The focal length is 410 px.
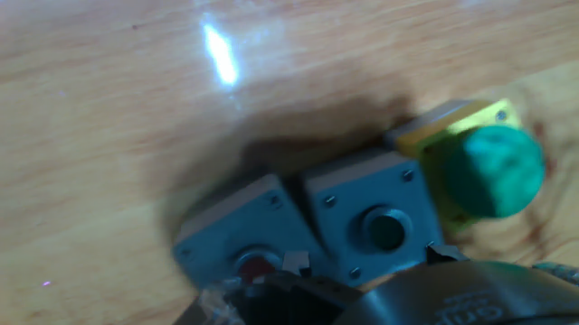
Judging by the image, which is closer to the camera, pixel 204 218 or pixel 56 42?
pixel 204 218

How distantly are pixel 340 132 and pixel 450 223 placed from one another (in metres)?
0.105

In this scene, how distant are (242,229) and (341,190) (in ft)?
0.212

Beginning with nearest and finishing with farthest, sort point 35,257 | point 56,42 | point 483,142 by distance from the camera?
point 483,142, point 56,42, point 35,257

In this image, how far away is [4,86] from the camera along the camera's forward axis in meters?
0.286

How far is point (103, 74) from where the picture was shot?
0.292 m

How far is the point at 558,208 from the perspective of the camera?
356 mm

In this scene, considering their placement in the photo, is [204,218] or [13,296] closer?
[204,218]

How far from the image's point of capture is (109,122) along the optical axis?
0.298 meters

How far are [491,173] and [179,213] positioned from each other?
0.724 ft

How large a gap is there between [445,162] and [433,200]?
1.13 inches

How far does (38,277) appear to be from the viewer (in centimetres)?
31.1

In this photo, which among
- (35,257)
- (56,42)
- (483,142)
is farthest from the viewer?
(35,257)

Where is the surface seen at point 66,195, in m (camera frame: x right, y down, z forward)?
(-0.169, 0.022, 0.303)

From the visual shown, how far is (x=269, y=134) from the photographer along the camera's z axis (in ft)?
1.030

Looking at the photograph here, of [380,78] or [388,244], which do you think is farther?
[380,78]

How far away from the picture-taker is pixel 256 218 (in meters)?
0.237

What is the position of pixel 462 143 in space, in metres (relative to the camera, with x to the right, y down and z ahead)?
(0.099, -0.013, 0.243)

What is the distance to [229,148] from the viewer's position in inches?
12.29

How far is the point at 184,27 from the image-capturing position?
0.963 feet

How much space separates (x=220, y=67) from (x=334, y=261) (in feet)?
0.527

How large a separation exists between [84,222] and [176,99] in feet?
0.379

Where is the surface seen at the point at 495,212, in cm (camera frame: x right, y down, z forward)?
(12.3, 2.9, 25.3)
